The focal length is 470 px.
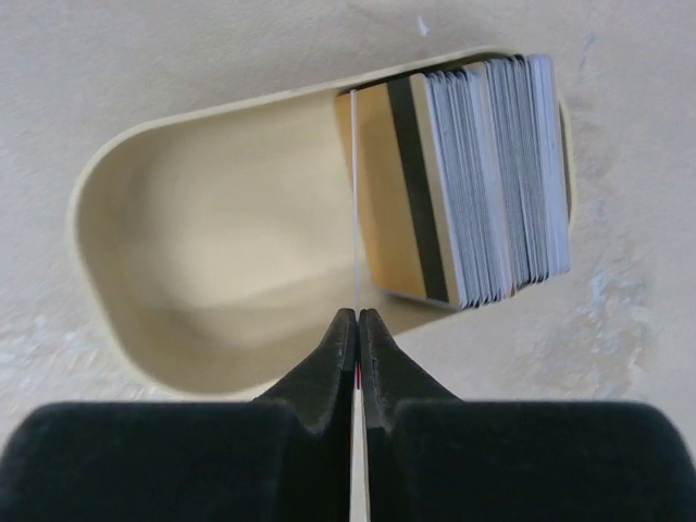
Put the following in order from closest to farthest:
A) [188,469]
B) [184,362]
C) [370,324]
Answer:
1. [188,469]
2. [370,324]
3. [184,362]

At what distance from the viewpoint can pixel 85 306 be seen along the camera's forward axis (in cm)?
19.4

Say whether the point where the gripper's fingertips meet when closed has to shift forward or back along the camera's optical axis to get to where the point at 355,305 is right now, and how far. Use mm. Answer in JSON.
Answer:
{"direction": "forward", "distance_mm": 75}

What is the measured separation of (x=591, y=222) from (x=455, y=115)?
140mm

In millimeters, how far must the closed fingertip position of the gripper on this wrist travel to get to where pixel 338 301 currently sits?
74

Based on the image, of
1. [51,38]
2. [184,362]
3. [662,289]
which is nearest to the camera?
[51,38]

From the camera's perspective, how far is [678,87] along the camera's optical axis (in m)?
0.252

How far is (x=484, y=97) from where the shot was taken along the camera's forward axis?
0.526ft

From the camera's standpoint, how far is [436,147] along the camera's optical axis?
160 millimetres

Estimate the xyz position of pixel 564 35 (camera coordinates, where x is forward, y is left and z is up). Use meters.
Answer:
(0.226, -0.106, 0.110)

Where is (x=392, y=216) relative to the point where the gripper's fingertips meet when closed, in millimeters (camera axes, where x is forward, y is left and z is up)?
(36, -14, 35)

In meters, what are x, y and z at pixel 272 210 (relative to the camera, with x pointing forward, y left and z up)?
(0.206, 0.033, 0.022)

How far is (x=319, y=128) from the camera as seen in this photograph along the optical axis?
8.03 inches

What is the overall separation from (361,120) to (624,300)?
0.201 m

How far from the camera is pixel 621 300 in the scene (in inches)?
10.78

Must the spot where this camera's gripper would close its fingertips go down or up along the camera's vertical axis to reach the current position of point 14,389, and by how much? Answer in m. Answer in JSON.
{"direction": "down", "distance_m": 0.035}

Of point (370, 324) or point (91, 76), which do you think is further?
point (91, 76)

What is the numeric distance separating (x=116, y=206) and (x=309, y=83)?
9.2cm

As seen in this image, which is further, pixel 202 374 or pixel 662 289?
pixel 662 289

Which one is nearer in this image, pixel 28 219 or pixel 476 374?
pixel 28 219

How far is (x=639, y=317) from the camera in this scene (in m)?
0.281

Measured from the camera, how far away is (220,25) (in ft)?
0.609

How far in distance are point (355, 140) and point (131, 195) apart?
3.60 inches

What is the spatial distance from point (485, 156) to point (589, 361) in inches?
6.98

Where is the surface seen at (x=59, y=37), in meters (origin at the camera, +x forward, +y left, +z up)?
(0.172, 0.104, 0.080)

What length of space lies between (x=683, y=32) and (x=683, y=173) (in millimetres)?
76

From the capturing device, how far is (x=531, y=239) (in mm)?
179
